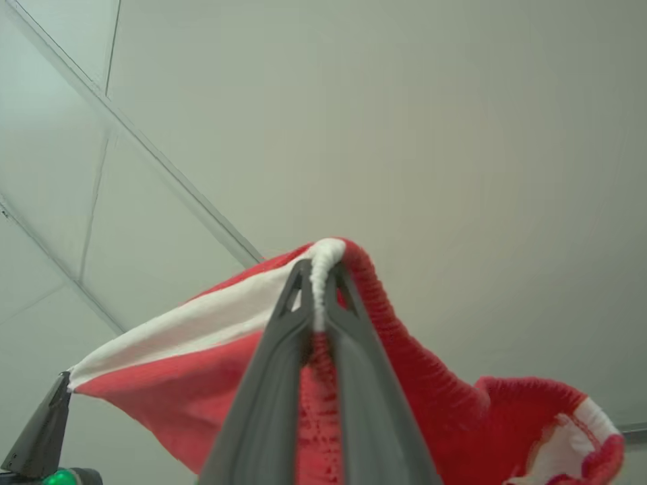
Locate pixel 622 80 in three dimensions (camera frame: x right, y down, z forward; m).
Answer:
(0.301, -0.163, 0.334)

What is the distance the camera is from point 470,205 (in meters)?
0.47

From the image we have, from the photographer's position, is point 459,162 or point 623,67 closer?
point 623,67

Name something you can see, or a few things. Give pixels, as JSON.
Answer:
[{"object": "red-and-white garment", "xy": [165, 384]}]

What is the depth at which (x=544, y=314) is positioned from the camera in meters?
0.50

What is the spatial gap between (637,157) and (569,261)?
0.14 metres

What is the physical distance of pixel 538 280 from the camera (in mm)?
478

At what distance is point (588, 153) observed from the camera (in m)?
0.38

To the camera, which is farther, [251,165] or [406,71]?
[251,165]

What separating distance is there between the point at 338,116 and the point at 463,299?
34.9 cm

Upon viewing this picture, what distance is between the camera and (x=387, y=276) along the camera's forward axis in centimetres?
59.1

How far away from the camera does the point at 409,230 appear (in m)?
0.53

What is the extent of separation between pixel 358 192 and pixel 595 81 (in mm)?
307

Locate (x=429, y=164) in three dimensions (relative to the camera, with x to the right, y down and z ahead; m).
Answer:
(0.145, -0.108, 0.463)

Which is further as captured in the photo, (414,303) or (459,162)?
(414,303)

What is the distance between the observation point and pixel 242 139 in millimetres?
588

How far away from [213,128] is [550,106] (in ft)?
1.65

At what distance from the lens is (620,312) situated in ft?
1.48
